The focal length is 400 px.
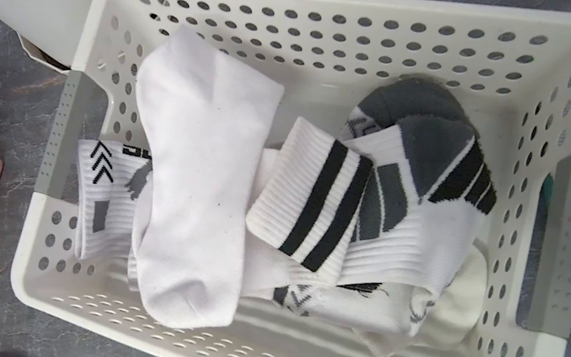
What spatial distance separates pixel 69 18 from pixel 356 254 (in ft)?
0.830

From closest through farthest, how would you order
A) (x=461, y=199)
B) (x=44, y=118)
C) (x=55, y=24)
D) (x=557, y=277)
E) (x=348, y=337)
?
1. (x=557, y=277)
2. (x=461, y=199)
3. (x=348, y=337)
4. (x=55, y=24)
5. (x=44, y=118)

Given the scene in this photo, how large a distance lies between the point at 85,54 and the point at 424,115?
21.6 centimetres

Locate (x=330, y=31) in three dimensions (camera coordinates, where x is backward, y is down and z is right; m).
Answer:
(-0.263, -0.082, 0.025)

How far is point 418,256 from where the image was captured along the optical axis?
221mm

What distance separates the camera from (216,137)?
24.6cm

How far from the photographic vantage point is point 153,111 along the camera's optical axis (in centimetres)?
24.7

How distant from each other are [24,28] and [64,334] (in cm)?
22.4

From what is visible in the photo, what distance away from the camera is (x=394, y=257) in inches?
9.03

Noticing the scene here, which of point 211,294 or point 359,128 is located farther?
point 359,128

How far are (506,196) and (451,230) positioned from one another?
0.217 ft

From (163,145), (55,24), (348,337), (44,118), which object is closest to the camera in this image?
(163,145)

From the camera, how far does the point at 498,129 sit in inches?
11.46

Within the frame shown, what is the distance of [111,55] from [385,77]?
0.190 metres

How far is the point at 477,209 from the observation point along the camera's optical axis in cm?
23.4

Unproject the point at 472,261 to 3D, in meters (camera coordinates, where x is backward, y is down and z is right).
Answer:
(-0.256, 0.050, 0.113)

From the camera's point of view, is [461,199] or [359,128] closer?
[461,199]

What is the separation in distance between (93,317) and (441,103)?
24.1cm

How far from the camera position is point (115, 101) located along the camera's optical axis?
0.288 metres

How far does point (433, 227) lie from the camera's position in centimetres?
22.4

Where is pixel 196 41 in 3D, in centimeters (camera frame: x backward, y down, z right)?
(-25.6, -7.8, -5.6)

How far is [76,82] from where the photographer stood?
0.838 ft

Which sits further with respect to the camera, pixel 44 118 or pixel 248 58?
pixel 44 118
